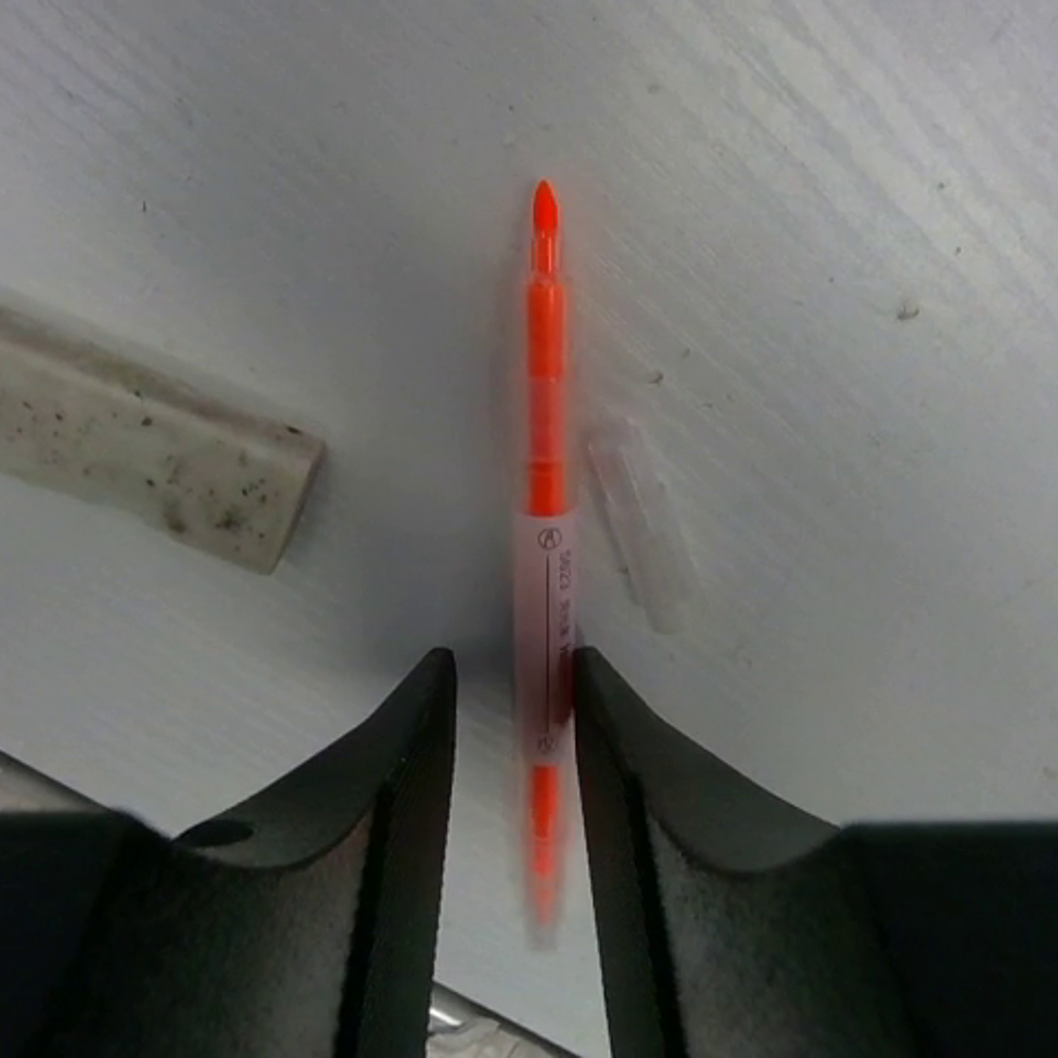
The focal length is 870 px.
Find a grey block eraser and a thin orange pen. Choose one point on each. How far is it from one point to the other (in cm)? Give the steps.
Grey block eraser: at (120, 437), depth ≈ 12.2 cm
Thin orange pen: at (545, 375), depth ≈ 12.5 cm
Offset in the image plane ≈ 6.1 cm
Depth offset = 12.5 - 12.2 = 0.3 cm
Straight-line distance = sqrt(offset in the image plane^2 + depth offset^2) = sqrt(6.1^2 + 0.3^2) = 6.1 cm
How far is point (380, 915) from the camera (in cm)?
7.0
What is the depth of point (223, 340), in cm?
12.5
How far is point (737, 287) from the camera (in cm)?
11.9
